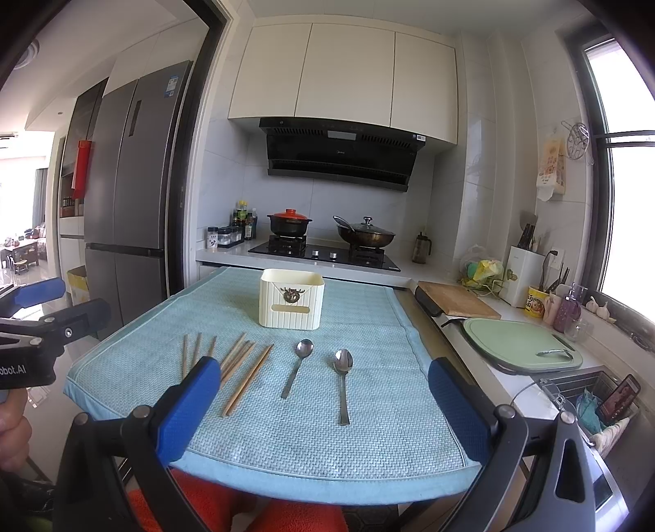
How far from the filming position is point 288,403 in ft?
1.265

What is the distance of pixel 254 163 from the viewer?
151.4 centimetres

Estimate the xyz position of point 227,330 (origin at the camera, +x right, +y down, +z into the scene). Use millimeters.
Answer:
(-239, 117, 586)

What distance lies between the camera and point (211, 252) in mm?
1114

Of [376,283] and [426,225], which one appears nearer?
[376,283]

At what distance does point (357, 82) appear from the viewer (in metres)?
1.002

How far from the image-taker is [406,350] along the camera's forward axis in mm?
595

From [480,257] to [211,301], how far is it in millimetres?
1148

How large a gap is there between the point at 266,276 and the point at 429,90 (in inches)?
51.20

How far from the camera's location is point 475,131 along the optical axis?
926 mm

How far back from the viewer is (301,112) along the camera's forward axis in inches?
42.29

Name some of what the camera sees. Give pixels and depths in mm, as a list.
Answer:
- blue woven mat (368, 442): 316 mm
- cream ribbed plastic holder (291, 304): 618 mm

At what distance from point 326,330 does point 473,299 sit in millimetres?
561

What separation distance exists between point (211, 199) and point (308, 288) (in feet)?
2.983

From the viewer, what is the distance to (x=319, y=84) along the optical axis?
1.018 metres

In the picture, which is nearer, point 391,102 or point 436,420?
point 436,420

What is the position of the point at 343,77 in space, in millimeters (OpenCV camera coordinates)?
(106, -1084, 998)

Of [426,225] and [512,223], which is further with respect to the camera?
[426,225]
